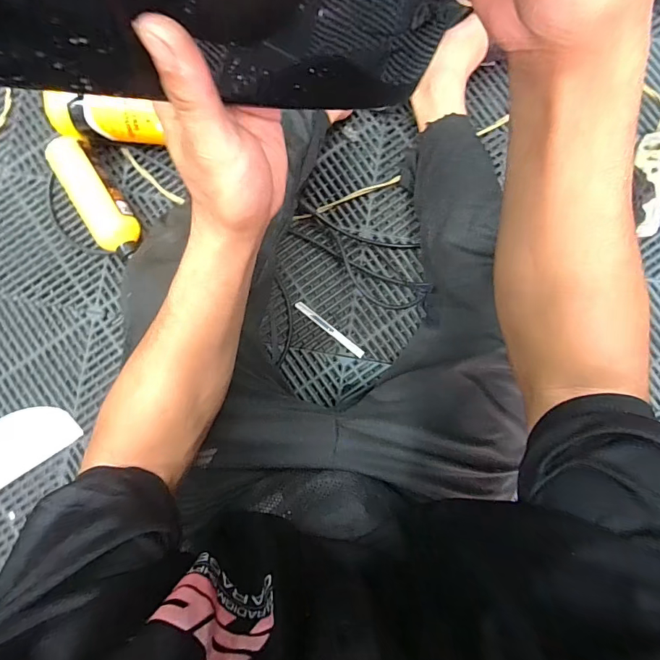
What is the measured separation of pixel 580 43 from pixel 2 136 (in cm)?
82.0

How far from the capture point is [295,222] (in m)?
0.65

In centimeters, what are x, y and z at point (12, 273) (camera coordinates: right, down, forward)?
(-50.0, -9.0, 64.3)

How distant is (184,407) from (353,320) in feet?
1.20

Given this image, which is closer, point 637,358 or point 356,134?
point 637,358

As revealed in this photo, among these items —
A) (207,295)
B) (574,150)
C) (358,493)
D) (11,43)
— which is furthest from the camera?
(358,493)

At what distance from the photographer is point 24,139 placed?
25.86 inches

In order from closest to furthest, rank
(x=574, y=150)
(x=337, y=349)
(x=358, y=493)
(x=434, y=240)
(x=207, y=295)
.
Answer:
(x=574, y=150), (x=207, y=295), (x=358, y=493), (x=434, y=240), (x=337, y=349)

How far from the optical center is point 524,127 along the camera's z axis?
21.1 cm

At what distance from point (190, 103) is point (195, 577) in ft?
0.89

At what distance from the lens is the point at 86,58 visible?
16.3cm

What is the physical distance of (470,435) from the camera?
0.46 metres

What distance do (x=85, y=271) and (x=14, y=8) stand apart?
57.5cm

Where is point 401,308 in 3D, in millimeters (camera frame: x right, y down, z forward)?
(112, -34, 641)

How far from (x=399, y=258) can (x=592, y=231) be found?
427 millimetres

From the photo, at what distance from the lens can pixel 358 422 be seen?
18.91 inches

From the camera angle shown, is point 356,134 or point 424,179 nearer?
point 424,179

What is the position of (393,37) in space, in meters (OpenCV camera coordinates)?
(0.051, -0.238, 0.331)

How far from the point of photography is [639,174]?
57.0 cm

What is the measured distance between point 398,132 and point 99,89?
0.56 metres

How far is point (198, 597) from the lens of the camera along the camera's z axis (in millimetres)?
244

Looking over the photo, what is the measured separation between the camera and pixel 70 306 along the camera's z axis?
2.088ft

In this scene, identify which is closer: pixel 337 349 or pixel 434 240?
pixel 434 240
